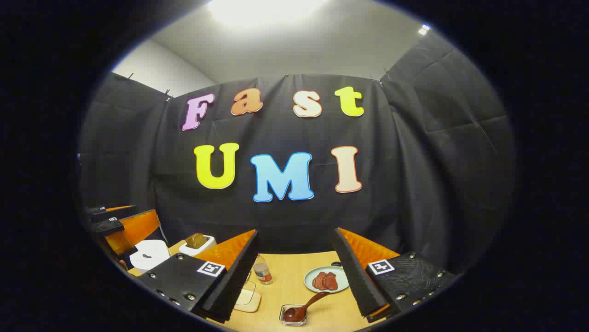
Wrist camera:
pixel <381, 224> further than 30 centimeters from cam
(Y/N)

Y.

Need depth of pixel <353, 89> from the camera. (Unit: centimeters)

91.9

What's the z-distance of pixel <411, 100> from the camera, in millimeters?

646

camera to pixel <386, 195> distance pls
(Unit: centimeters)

77.8

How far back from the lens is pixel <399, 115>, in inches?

31.1

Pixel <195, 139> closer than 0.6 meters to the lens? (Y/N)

N.

